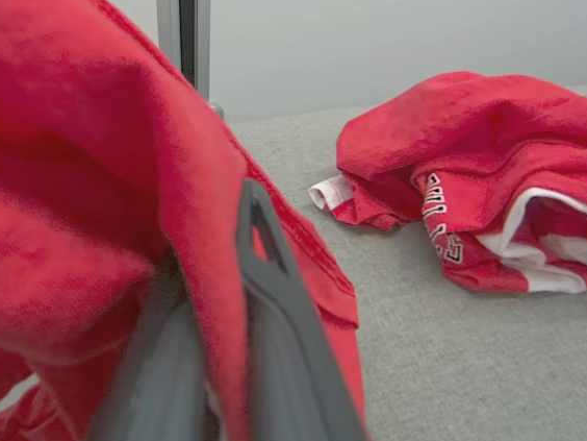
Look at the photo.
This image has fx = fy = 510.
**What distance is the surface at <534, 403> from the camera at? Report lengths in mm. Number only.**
243

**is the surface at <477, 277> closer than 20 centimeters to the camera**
No.

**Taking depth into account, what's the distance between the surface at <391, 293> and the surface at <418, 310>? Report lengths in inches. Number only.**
0.7

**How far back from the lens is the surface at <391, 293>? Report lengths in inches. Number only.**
11.6

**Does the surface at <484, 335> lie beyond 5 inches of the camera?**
Yes.

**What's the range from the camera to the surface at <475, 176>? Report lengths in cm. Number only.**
29.1

